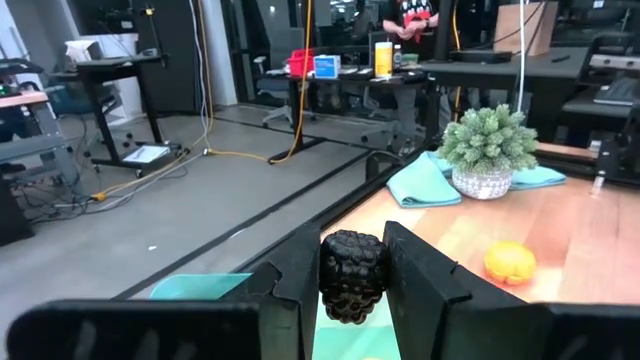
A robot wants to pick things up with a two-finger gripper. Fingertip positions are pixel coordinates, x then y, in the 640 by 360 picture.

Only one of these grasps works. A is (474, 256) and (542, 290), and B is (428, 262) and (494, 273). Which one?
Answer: A

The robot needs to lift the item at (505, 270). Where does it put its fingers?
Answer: [[473, 261], [542, 274]]

